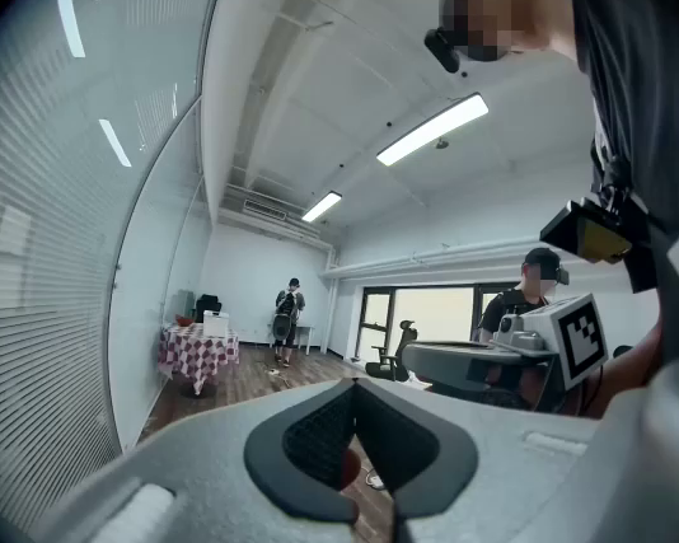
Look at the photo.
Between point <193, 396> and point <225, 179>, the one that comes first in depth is point <193, 396>.
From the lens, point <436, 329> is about 290 centimeters away.
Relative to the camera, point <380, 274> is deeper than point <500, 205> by 202 centimeters.
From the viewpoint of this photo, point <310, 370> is 325 centimeters away.
